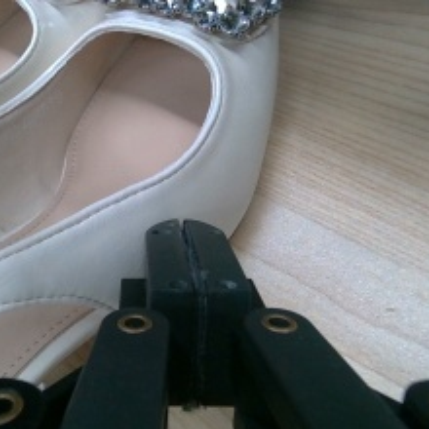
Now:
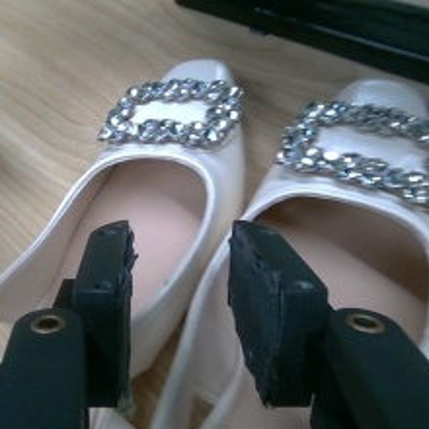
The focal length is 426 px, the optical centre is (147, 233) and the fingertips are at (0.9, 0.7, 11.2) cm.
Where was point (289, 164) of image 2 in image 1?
[102, 0]
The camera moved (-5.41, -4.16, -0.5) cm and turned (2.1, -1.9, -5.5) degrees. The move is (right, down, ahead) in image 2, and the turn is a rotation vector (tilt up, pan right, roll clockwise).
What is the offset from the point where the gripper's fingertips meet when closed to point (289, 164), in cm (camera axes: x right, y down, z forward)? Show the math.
Match in image 1: (102, 0)
Lens distortion: small
Without the rotation = (102, 0) rotated by (-2.1, 1.9, 5.5) degrees = (138, 18)
Shift in x = 138 - 289 = -151 px
Pixels from centre = 138 - 147 = -9 px
Depth = (focal length × move right - pixels from centre × move ahead) / shift = (426 × (-5.41) - (-9) × (-0.5)) / (-151) = (-2304.66 - 4.5) / (-151) = -2309.16 / (-151) = 15.3 cm
Right of the camera = (x - centre x) × depth / focal length = (289 - 147) × 15.3 / 426 = 5.1 cm
Down from the camera = (y - centre y) × depth / focal length = (164 - 233) × 15.3 / 426 = -2.5 cm
Offset = (right, down, depth) - fingertips = (5.1, -2.5, 15.3) - (0.9, 0.7, 11.2) = (4.2, -3.2, 4.1) cm
Between the fingers? no
